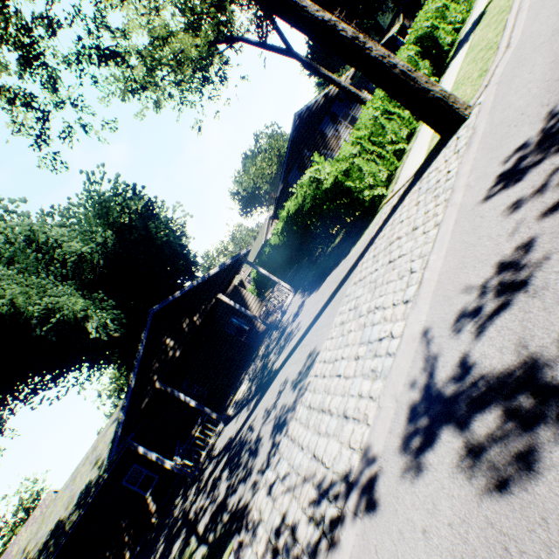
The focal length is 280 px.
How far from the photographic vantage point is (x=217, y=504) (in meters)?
7.89

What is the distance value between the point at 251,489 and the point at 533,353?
6369 mm

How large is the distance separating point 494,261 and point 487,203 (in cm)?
138

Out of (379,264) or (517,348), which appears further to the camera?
(379,264)

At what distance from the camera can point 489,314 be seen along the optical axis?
126 inches

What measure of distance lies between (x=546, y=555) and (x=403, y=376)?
2.17 m

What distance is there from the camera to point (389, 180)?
36.7 ft

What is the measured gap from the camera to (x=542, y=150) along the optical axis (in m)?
3.95

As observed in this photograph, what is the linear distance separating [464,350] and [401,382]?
99 cm

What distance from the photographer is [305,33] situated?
726cm

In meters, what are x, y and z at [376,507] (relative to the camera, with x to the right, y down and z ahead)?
(1.07, 2.54, 3.11)

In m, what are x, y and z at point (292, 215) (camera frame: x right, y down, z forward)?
(0.60, -3.05, 13.29)

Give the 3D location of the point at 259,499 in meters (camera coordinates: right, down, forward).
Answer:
(-0.40, 4.51, 5.74)

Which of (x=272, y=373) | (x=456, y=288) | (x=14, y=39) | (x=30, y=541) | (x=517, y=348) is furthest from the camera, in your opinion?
(x=30, y=541)

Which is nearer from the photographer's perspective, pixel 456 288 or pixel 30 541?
pixel 456 288

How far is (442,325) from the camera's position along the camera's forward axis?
3.79m

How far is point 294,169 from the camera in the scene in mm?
23672

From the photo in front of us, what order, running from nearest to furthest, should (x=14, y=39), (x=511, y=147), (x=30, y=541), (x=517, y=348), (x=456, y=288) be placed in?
(x=517, y=348)
(x=456, y=288)
(x=511, y=147)
(x=14, y=39)
(x=30, y=541)

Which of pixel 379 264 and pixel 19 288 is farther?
pixel 19 288

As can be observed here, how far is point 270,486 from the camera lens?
5594 millimetres

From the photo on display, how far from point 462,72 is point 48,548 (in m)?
27.4

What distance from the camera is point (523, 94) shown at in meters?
5.32

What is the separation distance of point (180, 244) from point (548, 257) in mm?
27445
